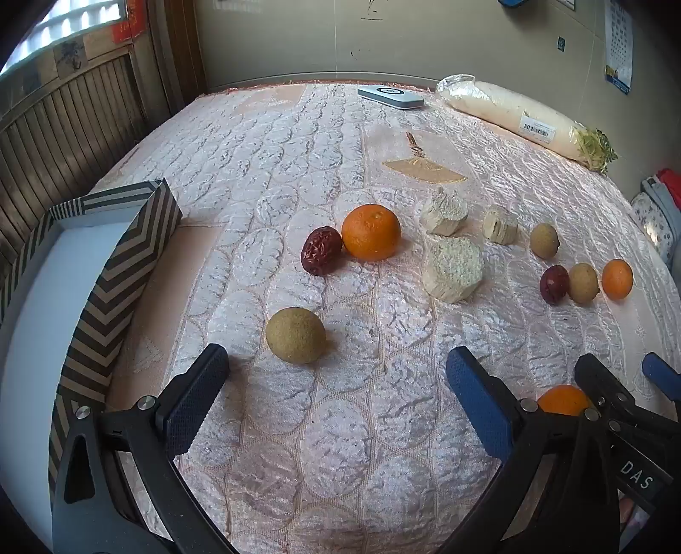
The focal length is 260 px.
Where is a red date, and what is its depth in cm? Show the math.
Pixel: (320, 256)
Endpoints: (304, 269), (337, 231)
Span in the image = sqrt((337 - 304)^2 + (269 - 231)^2) = 50 px
True span ≈ 2.7 cm
Depth = focal length * true span / span in the image = 260 * 2.7 / 50 = 14.0 cm
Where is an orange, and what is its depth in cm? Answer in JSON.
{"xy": [370, 231], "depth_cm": 13.0}
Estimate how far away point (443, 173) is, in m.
0.205
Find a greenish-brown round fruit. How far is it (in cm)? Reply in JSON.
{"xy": [295, 336], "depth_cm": 10.1}
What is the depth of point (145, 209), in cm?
12.6
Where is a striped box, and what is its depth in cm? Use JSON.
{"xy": [141, 239], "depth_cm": 12.5}
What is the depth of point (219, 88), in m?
0.551
